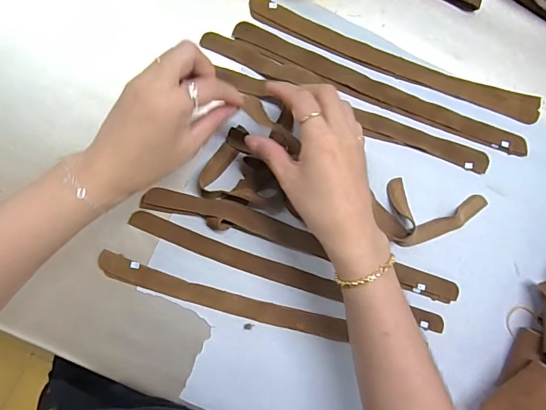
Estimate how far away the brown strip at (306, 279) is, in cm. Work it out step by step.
Opposite edges: (130, 219), (442, 328)
Real size ≈ 32.3 cm
Apparent size = √((442 − 130)² + (328 − 219)²) = 330 px
Focal length ≈ 410 px
Distance = focal length × real size ÷ apparent size = 410 × 32.3 ÷ 330 = 40.1 cm
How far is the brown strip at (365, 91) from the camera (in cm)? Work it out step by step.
Opposite edges: (232, 31), (526, 153)
Real size ≈ 32.3 cm
Apparent size = √((526 − 232)² + (153 − 31)²) = 318 px
Distance = focal length × real size ÷ apparent size = 410 × 32.3 ÷ 318 = 41.6 cm
